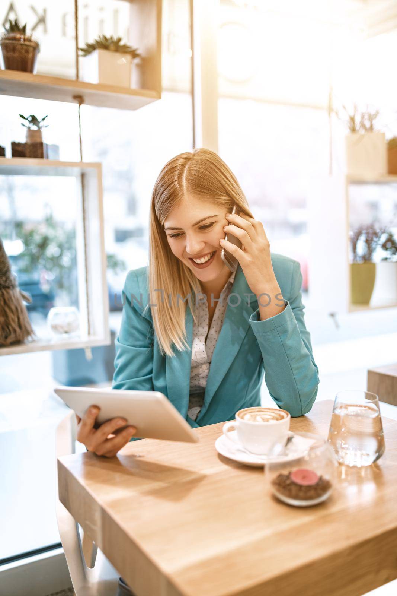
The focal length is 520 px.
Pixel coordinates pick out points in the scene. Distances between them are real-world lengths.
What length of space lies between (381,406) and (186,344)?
134 centimetres

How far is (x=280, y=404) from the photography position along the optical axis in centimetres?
124

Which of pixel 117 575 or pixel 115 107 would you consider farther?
pixel 115 107

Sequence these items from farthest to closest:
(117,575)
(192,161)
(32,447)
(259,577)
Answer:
(32,447) > (192,161) > (117,575) > (259,577)

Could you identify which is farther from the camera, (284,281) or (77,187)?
(77,187)

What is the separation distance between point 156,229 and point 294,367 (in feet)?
1.82

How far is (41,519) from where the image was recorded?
1903mm

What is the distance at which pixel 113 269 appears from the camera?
81.9 inches

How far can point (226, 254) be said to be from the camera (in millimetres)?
1404

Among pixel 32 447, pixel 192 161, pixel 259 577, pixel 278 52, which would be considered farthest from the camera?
pixel 278 52

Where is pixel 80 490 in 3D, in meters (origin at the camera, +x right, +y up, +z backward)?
(-0.19, -0.32, -0.85)

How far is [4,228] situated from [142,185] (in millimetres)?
575

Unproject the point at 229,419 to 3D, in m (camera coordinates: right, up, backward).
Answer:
(0.09, -0.35, -1.48)

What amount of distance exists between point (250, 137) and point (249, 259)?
1.23 m

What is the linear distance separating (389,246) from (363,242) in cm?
17

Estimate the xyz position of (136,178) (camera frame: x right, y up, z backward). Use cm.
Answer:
(-25, 48, -209)

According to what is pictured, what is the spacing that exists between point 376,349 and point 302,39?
1.60 meters

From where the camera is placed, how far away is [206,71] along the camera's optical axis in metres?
2.14

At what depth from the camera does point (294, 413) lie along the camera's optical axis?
1205mm

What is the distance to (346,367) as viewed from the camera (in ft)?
8.85

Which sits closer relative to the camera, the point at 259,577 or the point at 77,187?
the point at 259,577

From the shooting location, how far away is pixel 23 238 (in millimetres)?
1879

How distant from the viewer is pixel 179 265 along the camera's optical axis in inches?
60.2
